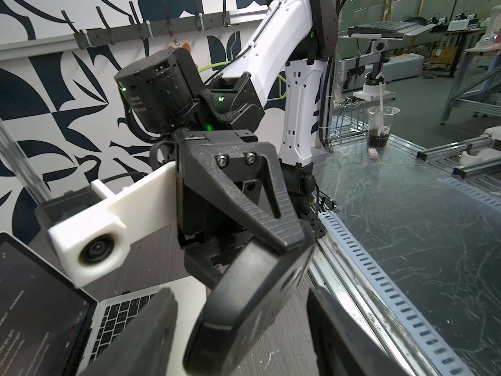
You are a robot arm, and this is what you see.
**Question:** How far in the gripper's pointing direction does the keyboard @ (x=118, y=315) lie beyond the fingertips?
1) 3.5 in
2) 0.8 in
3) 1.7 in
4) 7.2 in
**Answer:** 4)

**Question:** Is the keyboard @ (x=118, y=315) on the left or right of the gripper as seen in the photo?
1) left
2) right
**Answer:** 1)

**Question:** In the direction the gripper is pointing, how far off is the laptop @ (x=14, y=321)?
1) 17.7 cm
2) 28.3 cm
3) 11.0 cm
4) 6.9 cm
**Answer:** 3)

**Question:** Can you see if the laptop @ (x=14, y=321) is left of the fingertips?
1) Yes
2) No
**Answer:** 1)

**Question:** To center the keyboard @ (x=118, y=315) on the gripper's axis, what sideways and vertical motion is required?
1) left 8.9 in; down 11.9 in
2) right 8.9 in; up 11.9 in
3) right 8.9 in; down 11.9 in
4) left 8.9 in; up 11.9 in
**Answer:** 1)

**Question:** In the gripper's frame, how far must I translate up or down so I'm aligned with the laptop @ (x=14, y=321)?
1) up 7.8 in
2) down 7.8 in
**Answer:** 2)

